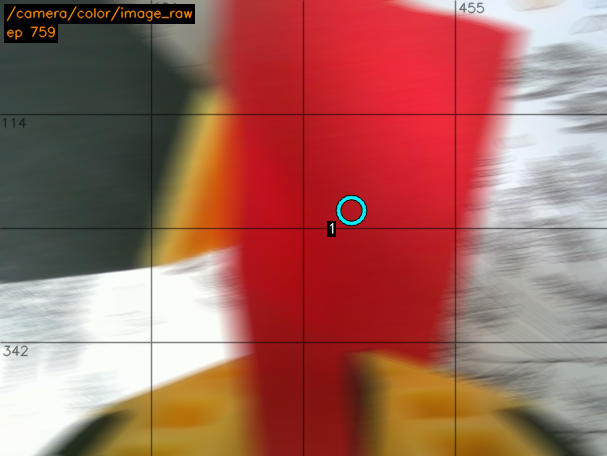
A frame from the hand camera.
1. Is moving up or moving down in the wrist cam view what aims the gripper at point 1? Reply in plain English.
It's up.
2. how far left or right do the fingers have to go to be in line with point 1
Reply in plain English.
Roughly 13 mm to the right for point 1.
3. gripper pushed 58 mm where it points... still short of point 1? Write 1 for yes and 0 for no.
0
